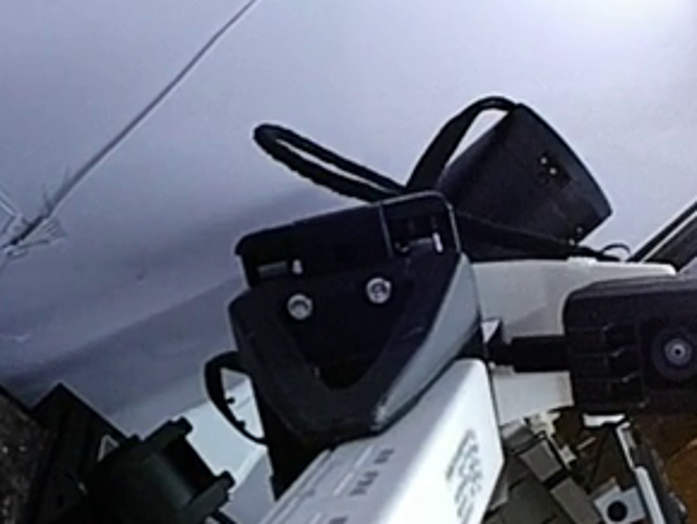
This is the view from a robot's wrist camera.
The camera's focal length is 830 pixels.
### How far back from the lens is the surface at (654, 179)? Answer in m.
I'd estimate 0.754 metres.

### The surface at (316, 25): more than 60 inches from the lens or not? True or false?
False

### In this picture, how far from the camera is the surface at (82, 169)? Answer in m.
The surface at (82, 169) sits about 0.671 metres away.

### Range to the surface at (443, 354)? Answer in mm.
It's roughly 191 millimetres from the lens.

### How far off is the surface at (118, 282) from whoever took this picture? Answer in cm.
The surface at (118, 282) sits about 71.6 centimetres away.

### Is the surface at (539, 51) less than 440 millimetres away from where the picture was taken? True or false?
False

